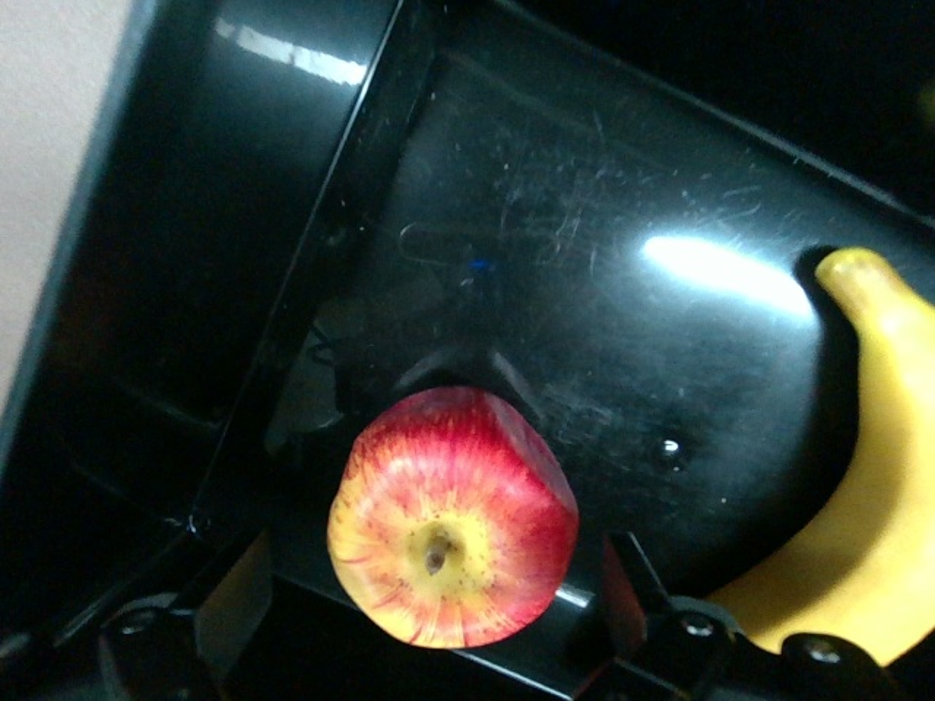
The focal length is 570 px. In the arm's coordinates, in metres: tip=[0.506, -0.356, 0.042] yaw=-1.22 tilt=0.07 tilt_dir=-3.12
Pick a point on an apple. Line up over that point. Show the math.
Apple: pixel (453, 519)
Spot straight below the gripper: (436, 570)
Error right in the picture ~ 0.007 m
Error up in the picture ~ 0.025 m
Picture right, in the arm's axes = (cos(yaw), sin(yaw)) = (cos(-1.22), sin(-1.22)) = (0.344, -0.939)
Picture up, in the arm's axes = (-sin(yaw), cos(yaw)) = (0.939, 0.344)
Move = error right * picture right + error up * picture up = 0.007 * (0.344, -0.939) + 0.025 * (0.939, 0.344) = (0.026, 0.002) m
Goal = tip + move = (0.506, -0.356) + (0.026, 0.002) = (0.532, -0.354) m
Length of the move = sqrt(0.026**2 + 0.002**2) = 0.026 m
Lined up before moving (within 0.02 m)? 0.026 >= 0.02, so no
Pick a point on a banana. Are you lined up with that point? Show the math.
Banana: pixel (852, 577)
Spot straight below the gripper: (436, 570)
Error right in the picture ~ 0.128 m
Error up in the picture ~ -0.010 m
Picture right, in the arm's axes = (cos(yaw), sin(yaw)) = (cos(-1.22), sin(-1.22)) = (0.344, -0.939)
Picture up, in the arm's axes = (-sin(yaw), cos(yaw)) = (0.939, 0.344)
Move = error right * picture right + error up * picture up = 0.128 * (0.344, -0.939) + (-0.010) * (0.939, 0.344) = (0.035, -0.124) m
Goal = tip + move = (0.506, -0.356) + (0.035, -0.124) = (0.541, -0.480) m
Length of the move = sqrt(0.035**2 + (-0.124)**2) = 0.129 m
Lined up (within 0.02 m)? 0.129 >= 0.02, so no
